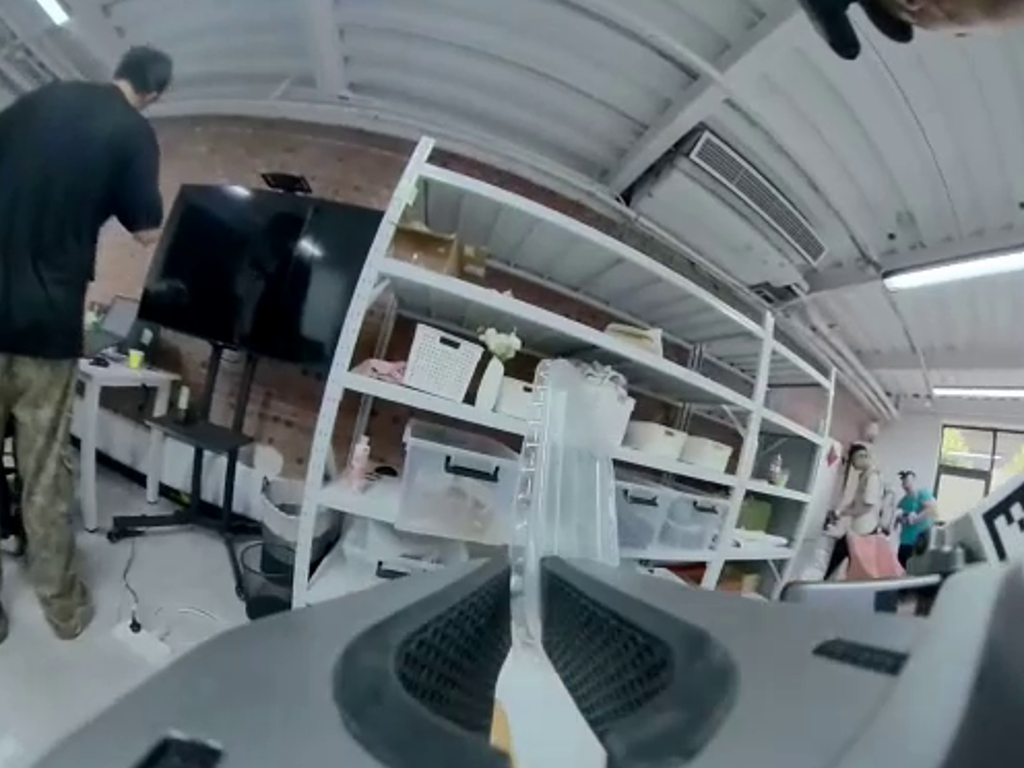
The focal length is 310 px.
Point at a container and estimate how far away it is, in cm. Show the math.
Position in the image: (442, 362)
Edges: (411, 353), (472, 373)
Size in the image = √((472 - 411)² + (373 - 353)²) = 64 px
Actual size ≈ 22.4 cm
Distance = focal length × actual size / size in the image = 310 × 22.4 / 64 = 108.5 cm
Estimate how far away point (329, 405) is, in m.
0.954
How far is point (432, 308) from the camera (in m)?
1.372
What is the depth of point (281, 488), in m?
1.334
